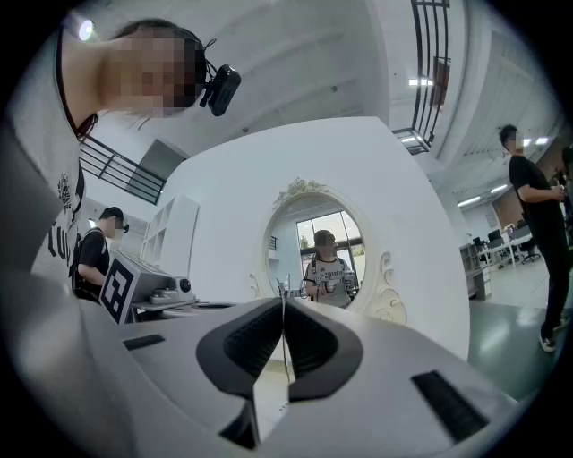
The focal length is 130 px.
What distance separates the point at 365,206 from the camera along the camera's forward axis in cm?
53.3

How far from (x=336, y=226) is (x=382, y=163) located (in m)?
0.411

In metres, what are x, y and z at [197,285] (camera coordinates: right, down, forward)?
(-0.655, 0.419, 0.832)

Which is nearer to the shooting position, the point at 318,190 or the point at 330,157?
the point at 318,190

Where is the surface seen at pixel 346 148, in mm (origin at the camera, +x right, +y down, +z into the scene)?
(337, -453, 672)

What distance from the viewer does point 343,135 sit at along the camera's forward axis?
0.715 meters

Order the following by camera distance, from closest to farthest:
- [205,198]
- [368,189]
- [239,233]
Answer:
1. [368,189]
2. [239,233]
3. [205,198]

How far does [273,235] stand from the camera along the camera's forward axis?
69.2 centimetres

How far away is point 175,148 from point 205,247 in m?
4.405

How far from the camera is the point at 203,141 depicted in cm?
342.6

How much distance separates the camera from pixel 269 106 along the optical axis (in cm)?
329.7

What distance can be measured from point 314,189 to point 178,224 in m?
1.083

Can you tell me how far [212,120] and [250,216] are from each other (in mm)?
4491

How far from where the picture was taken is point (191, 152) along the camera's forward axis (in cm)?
337.8

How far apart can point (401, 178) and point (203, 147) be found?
498.5cm

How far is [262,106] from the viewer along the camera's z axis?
129.50 inches

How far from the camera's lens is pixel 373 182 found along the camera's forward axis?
547mm

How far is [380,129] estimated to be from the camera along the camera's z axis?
24.34 inches

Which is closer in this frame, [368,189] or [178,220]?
[368,189]

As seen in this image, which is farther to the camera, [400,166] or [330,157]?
[330,157]

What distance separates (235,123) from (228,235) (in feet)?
14.576

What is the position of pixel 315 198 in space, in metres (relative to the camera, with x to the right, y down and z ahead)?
(0.133, -0.144, 0.631)

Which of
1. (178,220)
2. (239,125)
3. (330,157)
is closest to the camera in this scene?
(330,157)
